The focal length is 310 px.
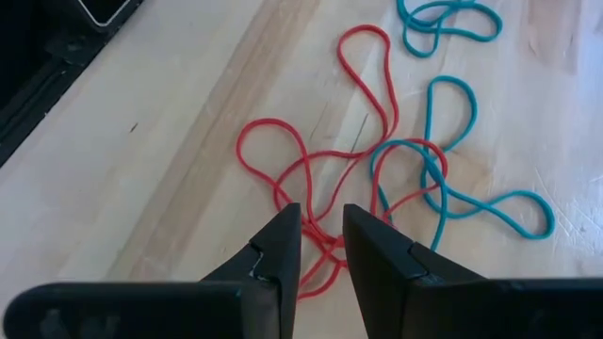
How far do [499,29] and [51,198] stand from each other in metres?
0.28

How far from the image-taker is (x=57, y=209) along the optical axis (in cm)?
14.0

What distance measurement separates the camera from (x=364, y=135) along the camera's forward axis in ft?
0.56

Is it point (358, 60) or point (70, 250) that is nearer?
point (70, 250)

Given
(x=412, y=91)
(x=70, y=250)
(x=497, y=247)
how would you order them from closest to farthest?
(x=70, y=250) < (x=497, y=247) < (x=412, y=91)

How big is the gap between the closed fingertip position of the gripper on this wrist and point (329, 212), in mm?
43

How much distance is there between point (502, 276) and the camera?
0.15 meters

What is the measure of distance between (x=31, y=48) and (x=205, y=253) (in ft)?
0.48

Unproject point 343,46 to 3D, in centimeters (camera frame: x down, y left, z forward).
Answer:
(-7.5, -2.7, 19.0)

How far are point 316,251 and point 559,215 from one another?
0.14 meters

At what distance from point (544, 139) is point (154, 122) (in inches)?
8.78

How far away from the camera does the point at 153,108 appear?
0.16 metres

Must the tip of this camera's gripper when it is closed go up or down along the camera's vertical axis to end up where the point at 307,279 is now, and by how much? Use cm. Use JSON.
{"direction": "down", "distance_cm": 3.2}

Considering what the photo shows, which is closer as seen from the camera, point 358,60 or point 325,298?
point 325,298

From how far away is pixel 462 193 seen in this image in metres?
0.16

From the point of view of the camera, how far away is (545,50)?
0.21 metres

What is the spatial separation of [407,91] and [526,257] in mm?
109

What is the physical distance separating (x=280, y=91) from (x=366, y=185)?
0.231 feet

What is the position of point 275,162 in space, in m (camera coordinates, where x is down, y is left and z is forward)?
(-0.003, 0.013, 0.159)

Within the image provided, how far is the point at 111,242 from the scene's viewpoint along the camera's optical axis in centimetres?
13.7

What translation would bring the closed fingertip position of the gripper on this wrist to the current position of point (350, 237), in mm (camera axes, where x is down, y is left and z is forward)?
(4, -5, -12)

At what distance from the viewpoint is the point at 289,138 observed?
164mm

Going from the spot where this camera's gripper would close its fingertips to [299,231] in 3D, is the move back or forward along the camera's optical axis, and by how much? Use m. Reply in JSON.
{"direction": "back", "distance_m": 0.023}

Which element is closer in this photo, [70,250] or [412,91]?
[70,250]

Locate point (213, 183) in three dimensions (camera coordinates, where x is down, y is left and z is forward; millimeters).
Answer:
(8, 43, 152)

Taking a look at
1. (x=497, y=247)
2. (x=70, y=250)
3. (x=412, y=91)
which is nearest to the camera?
(x=70, y=250)

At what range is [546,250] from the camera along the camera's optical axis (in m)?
0.16
